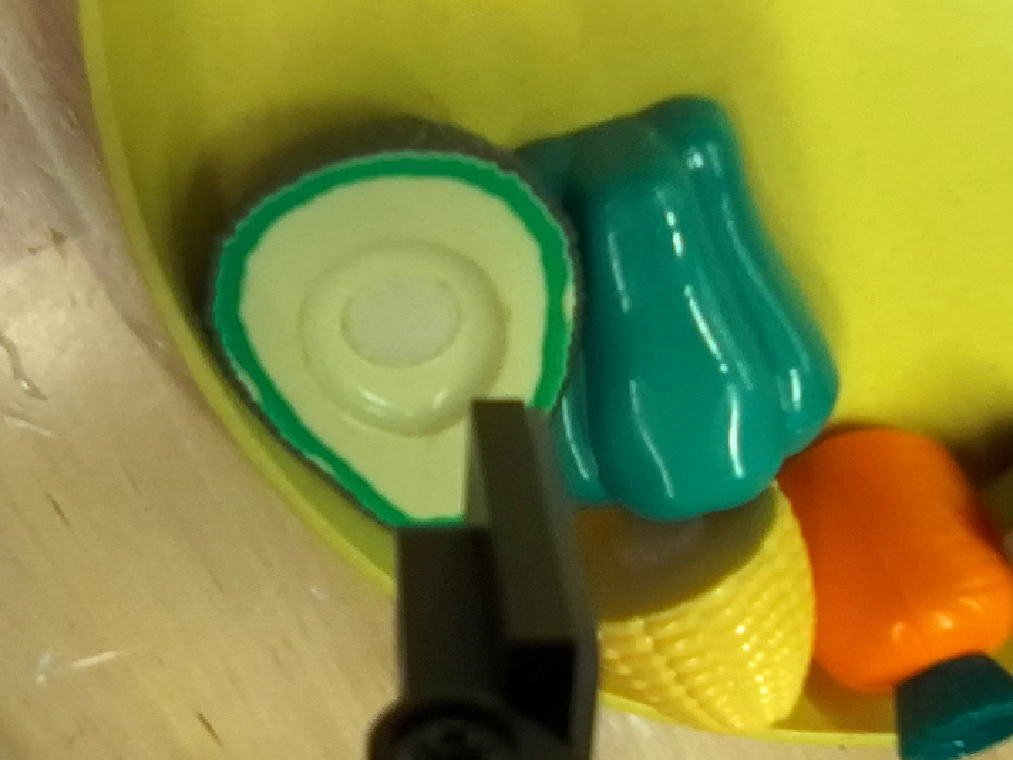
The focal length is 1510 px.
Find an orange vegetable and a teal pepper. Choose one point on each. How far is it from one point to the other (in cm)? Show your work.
Orange vegetable: pixel (916, 585), depth ≈ 22.4 cm
Teal pepper: pixel (699, 399), depth ≈ 20.8 cm
Difference across the image ≈ 4.5 cm
Depth difference = 22.4 - 20.8 = 1.6 cm
Total distance = √(difference across the image² + depth difference²) = √(4.5² + 1.6²) = 4.8 cm
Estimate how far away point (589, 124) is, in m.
0.209
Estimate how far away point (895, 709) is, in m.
0.235
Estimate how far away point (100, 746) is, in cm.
27.6
